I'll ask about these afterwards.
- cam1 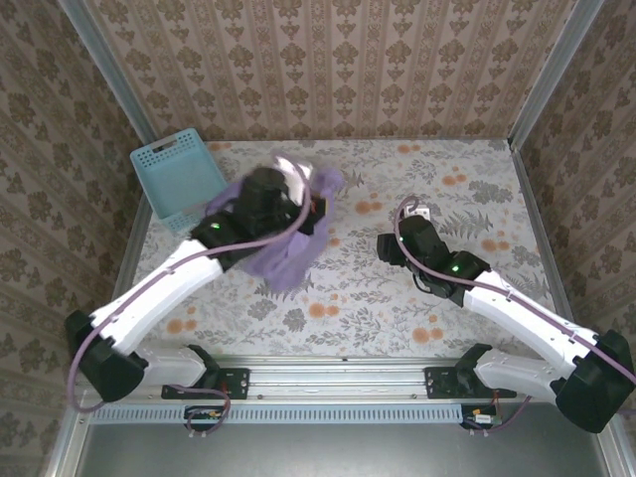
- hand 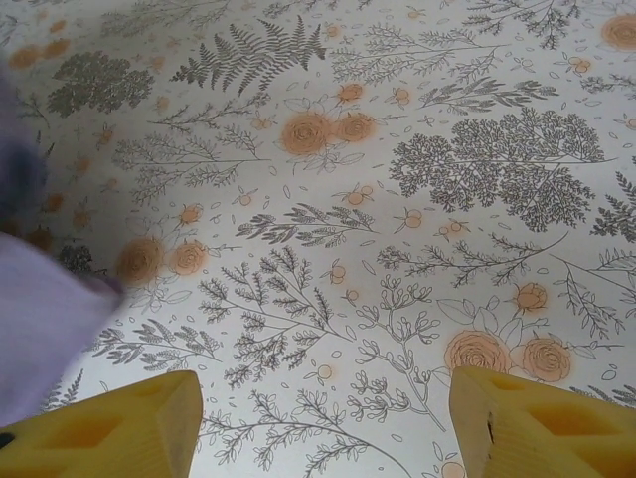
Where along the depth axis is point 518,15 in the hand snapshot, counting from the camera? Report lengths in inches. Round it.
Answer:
14in.
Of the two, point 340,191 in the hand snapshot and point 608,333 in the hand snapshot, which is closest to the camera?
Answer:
Point 608,333 in the hand snapshot.
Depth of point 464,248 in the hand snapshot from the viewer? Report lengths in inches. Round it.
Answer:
11in.
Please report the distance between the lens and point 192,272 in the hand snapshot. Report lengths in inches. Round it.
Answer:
12in.
